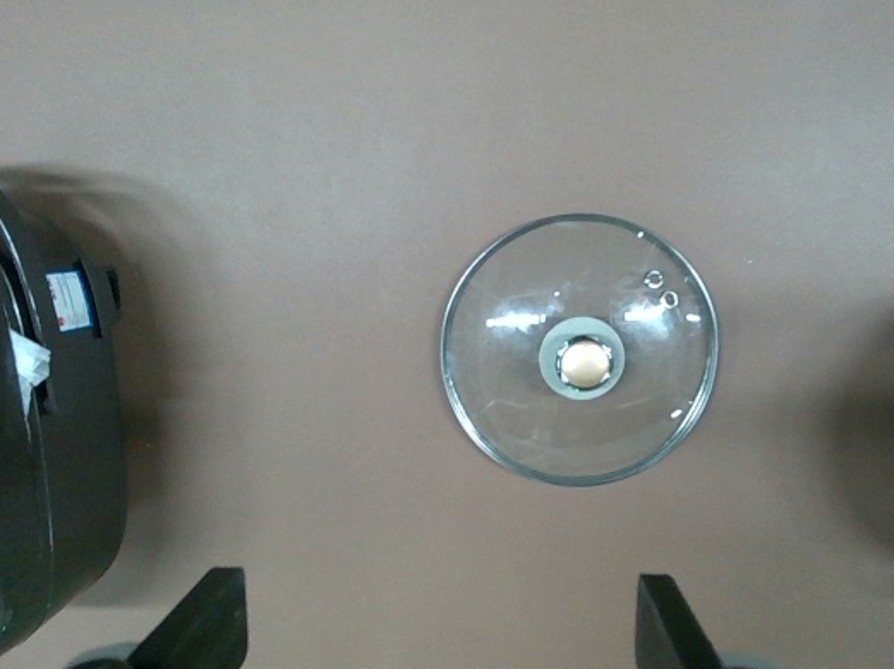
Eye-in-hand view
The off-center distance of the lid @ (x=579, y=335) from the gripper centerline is 8.6 centimeters to the right.
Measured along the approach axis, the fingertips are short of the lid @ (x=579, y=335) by 37.8 centimeters.
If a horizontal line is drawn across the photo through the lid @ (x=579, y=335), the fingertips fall below it.
